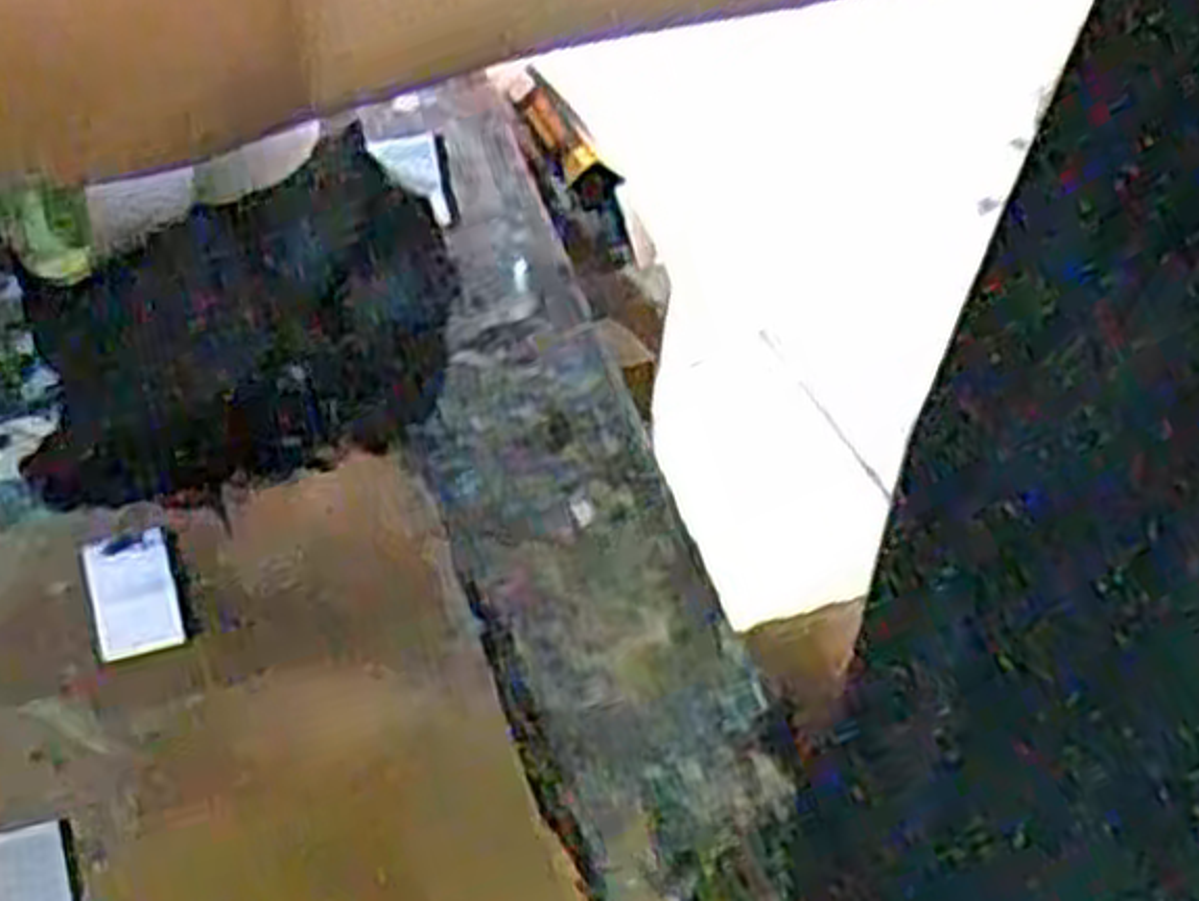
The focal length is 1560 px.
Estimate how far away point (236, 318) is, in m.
0.559
